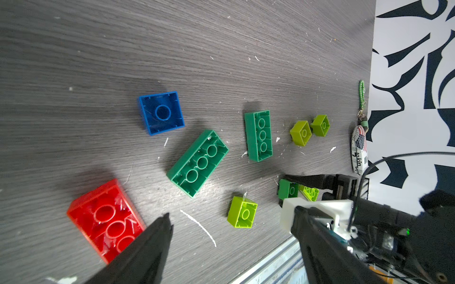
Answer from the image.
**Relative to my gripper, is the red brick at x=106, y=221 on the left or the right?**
left

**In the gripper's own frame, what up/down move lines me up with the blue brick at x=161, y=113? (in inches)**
up: 1.6 in

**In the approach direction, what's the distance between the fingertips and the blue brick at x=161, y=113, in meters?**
0.074 m

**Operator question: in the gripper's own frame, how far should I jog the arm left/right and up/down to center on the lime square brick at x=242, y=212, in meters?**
right: 0.014 m, down: 0.090 m

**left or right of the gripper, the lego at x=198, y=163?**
left

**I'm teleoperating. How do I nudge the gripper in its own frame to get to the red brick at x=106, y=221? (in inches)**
left: 3.8 in, down: 0.9 in, forward: 0.8 in

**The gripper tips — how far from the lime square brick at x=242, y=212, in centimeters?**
12.4 cm

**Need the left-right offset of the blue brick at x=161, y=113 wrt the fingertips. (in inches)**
left: 2.5 in

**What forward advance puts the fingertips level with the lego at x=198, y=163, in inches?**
3.1 in

